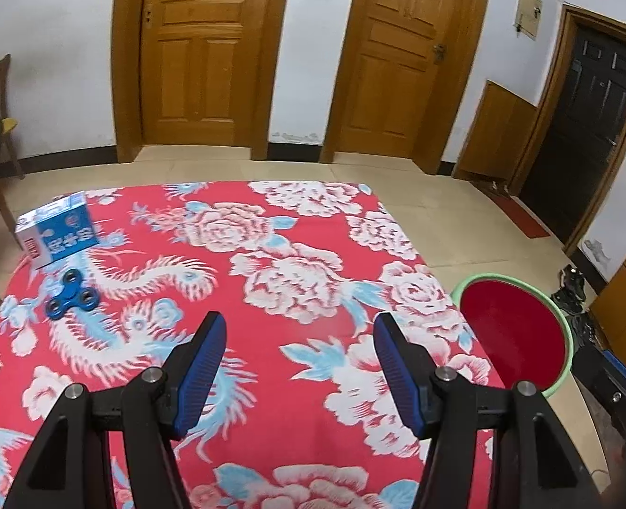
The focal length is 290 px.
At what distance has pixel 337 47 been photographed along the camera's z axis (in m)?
1.356

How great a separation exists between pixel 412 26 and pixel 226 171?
5.385 feet

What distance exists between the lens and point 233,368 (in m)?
0.235

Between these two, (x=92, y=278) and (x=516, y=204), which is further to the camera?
(x=516, y=204)

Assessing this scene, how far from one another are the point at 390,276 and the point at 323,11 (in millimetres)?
1588

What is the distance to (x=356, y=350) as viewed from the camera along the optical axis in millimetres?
270

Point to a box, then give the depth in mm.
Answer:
[59,232], 255 mm

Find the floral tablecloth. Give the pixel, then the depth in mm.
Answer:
(288, 270), 336 mm

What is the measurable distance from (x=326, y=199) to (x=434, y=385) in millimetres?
418

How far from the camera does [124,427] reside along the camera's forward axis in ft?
0.166

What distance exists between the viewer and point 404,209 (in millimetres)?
1617

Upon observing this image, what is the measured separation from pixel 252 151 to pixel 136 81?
3.111 feet

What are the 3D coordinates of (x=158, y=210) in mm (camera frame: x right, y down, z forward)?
(-224, -63, 378)

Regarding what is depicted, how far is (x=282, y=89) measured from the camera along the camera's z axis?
1481mm

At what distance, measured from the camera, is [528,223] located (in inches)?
75.26

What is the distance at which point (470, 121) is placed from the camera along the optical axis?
1.851 metres

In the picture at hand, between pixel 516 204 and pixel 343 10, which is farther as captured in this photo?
pixel 516 204

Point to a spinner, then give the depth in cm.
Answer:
(73, 293), 23.3 cm

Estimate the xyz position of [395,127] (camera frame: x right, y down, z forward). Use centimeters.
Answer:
(64.5, -97.9, 204.8)

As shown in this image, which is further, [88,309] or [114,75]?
[114,75]
